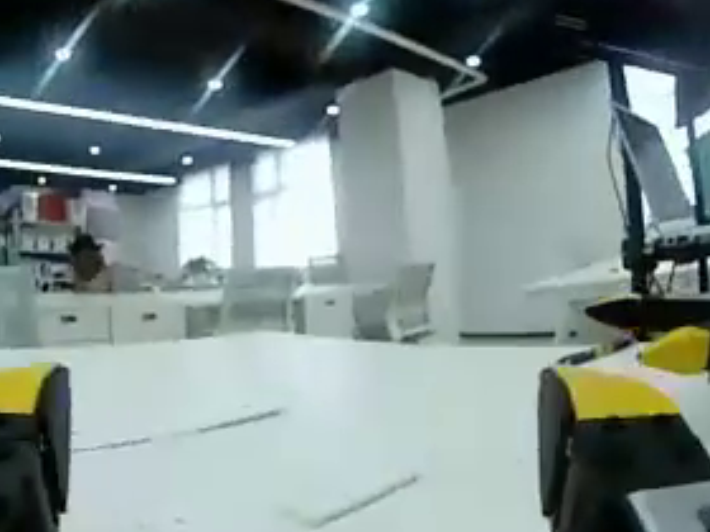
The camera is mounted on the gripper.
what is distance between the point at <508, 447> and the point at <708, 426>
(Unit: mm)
181 mm.
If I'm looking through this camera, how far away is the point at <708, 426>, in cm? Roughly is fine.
37 cm.
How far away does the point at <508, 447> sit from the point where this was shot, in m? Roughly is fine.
0.44 m.
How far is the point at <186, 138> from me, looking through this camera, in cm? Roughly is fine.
579 cm.
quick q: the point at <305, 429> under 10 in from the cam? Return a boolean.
False
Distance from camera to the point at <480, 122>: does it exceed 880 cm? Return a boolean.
False
